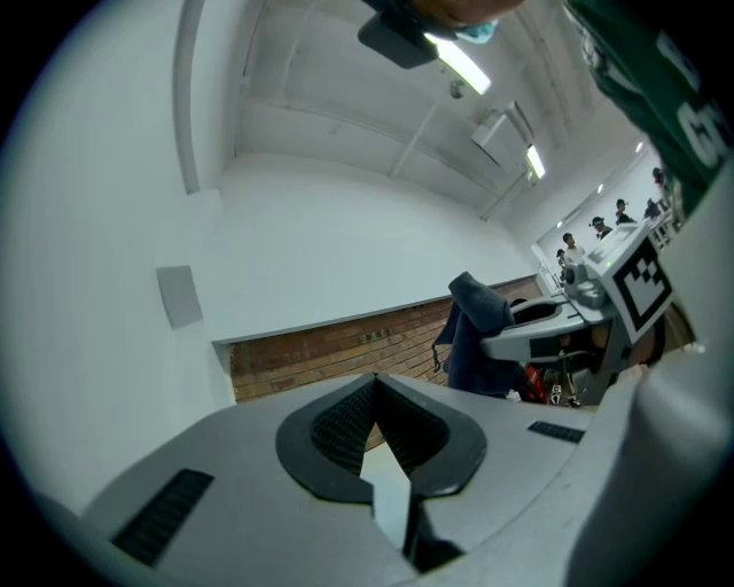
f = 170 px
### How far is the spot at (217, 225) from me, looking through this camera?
Somewhere near 31.0 inches.

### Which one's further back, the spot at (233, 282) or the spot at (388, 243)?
Farther: the spot at (388, 243)

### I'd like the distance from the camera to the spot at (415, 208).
Roughly 71.8 inches from the viewpoint.

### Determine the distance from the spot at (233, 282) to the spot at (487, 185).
~156.2 inches

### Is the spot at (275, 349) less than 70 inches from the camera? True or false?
true

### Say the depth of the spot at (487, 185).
Estimated at 103.0 inches.

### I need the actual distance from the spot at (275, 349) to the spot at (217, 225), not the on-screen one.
I get 31.7 inches.

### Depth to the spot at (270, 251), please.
It's about 34.1 inches away.

